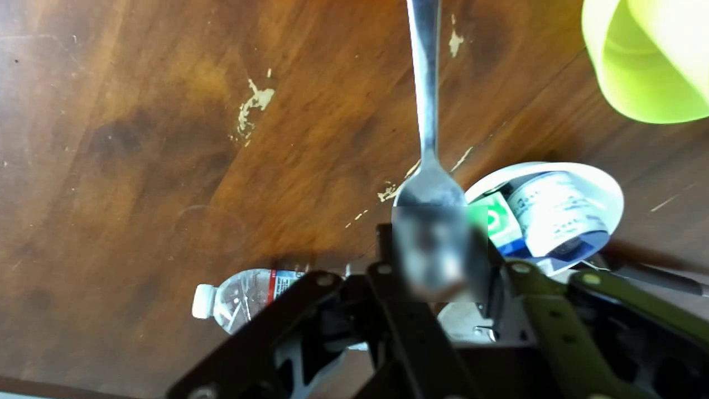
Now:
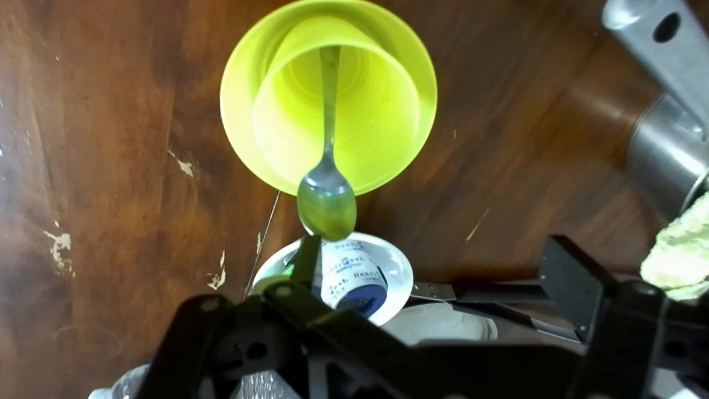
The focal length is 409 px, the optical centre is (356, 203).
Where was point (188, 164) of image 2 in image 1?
[460, 40]
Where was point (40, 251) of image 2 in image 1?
[229, 104]
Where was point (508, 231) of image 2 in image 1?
[694, 211]
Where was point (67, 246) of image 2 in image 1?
[262, 105]
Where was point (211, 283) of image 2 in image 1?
[382, 193]
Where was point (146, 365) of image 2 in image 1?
[260, 270]
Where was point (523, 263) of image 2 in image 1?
[678, 248]
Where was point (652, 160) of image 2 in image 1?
out of view
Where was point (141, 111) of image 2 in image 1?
out of view
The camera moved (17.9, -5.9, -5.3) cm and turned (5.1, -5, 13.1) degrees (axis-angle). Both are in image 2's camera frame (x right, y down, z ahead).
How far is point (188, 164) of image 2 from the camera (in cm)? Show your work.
Same point in image 1: (460, 40)
Lens distortion: small
Without the rotation = (460, 40) rotated by (-5.1, 5, -13.1) degrees = (459, 55)
Shift in x = 459 - 188 = 271 px
Pixels from centre = 459 - 356 = 103 px
Depth = (focal length * move right - pixels from centre * move ahead) / shift = (409 * 17.9 - 103 * (-5.3)) / 271 = (7321.1 - (-545.9)) / 271 = 7867 / 271 = 29.0 cm
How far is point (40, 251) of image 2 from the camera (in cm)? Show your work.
Same point in image 1: (229, 104)
Lens distortion: small
Without the rotation = (229, 104) rotated by (-5.1, 5, -13.1) degrees = (254, 169)
Shift in x = 254 - 40 = 214 px
Pixels from centre = 254 - 356 = -102 px
Depth = (focal length * move right - pixels from centre * move ahead) / shift = (409 * 17.9 - (-102) * (-5.3)) / 214 = (7321.1 - 540.6) / 214 = 6780.5 / 214 = 31.7 cm
